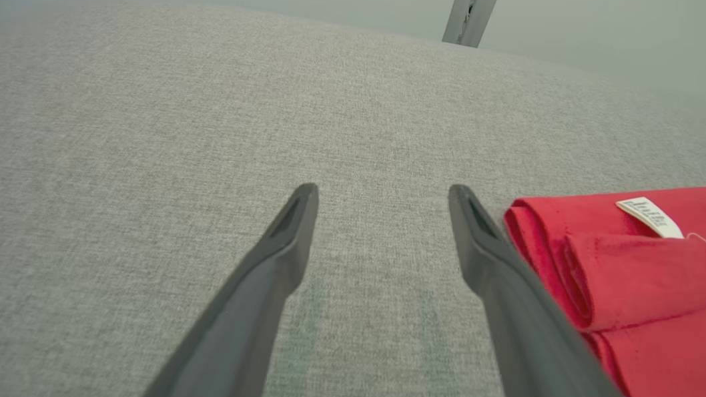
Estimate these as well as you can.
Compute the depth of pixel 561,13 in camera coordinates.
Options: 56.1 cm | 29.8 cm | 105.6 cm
56.1 cm
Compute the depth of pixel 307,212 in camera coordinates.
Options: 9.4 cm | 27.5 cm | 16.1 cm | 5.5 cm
9.4 cm
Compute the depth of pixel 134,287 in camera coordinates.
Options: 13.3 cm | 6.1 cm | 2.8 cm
13.3 cm
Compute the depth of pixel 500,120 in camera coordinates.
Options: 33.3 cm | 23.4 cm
23.4 cm
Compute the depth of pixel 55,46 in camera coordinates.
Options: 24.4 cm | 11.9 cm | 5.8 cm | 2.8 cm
24.4 cm
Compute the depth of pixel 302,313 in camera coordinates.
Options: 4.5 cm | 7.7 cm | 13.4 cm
13.4 cm
